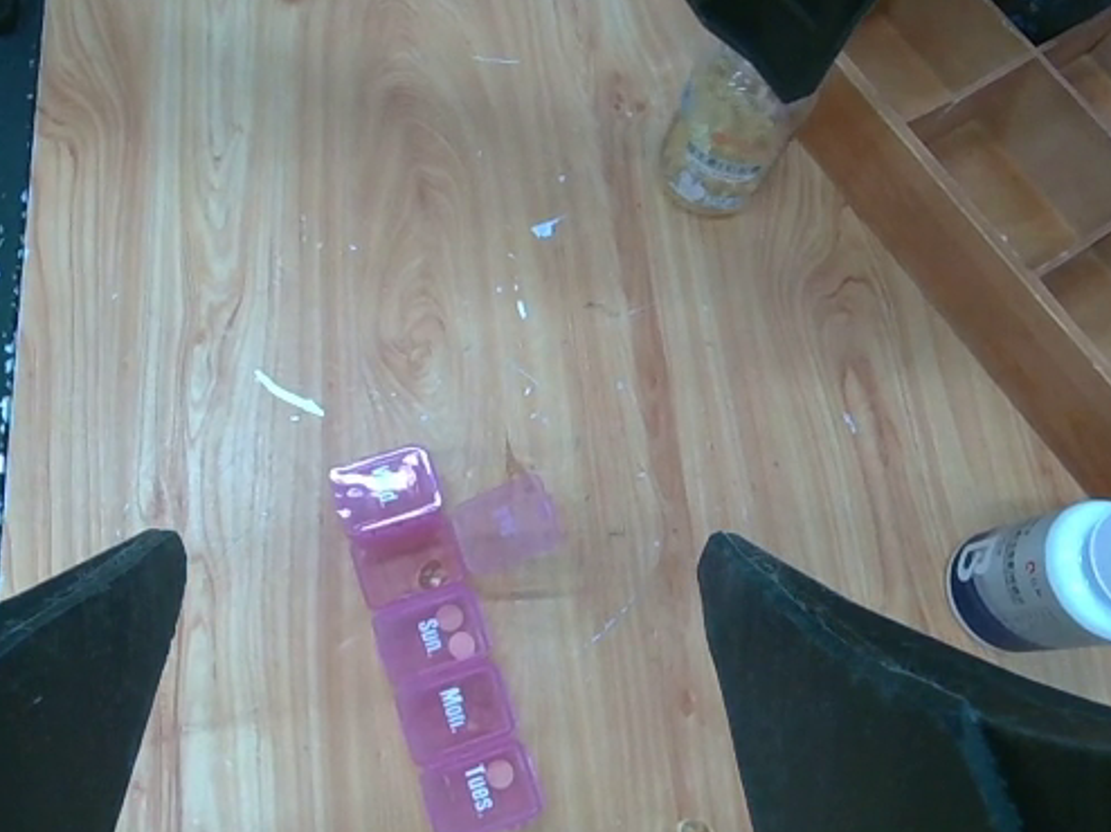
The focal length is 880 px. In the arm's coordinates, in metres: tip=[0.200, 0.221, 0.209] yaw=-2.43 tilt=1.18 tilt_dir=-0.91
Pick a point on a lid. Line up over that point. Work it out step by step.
Lid: pixel (507, 527)
Where the gripper would land: (399, 644)
Error right in the picture: about 0.040 m
Error up in the picture: about 0.043 m
Picture right, in the arm's axes = (cos(yaw), sin(yaw)) = (cos(-2.43), sin(-2.43)) = (-0.757, -0.653)
Picture up, in the arm's axes = (-sin(yaw), cos(yaw)) = (0.653, -0.757)
Move = error right * picture right + error up * picture up = 0.040 * (-0.757, -0.653) + 0.043 * (0.653, -0.757) = (-0.002, -0.059) m
Target = tip + move = (0.200, 0.221) + (-0.002, -0.059) = (0.198, 0.162) m
Distance to move = sqrt((-0.002)^2 + (-0.059)^2) = 0.059 m
Lined up before moving (within 0.02 m)? 0.059 >= 0.02, so no
